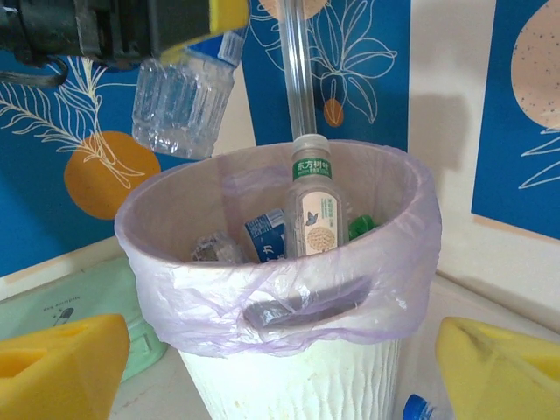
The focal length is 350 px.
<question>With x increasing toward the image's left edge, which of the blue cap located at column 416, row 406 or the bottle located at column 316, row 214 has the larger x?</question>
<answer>the bottle</answer>
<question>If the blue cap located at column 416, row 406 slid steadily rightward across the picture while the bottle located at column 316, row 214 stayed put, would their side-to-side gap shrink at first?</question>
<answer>no</answer>
